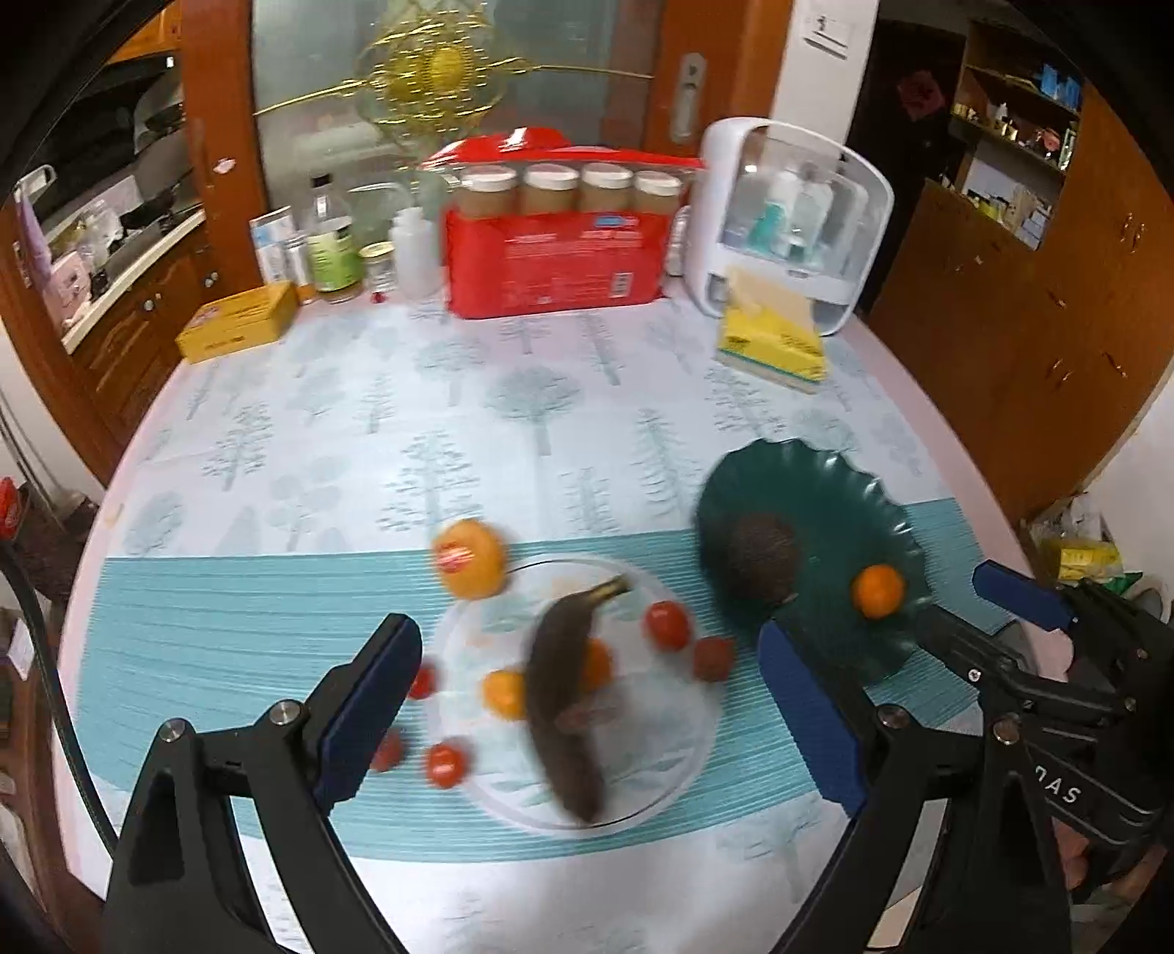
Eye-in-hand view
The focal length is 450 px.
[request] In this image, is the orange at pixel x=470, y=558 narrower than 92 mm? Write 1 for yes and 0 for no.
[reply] 1
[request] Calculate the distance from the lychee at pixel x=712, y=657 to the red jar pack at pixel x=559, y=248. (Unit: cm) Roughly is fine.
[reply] Approx. 45 cm
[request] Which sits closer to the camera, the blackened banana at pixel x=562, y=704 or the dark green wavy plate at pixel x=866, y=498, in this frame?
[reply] The blackened banana
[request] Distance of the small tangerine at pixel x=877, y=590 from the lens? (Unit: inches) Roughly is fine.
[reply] Approx. 12 in
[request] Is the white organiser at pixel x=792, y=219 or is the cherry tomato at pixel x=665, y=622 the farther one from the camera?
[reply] The white organiser
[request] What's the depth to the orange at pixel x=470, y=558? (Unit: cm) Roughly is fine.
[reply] Approx. 28 cm
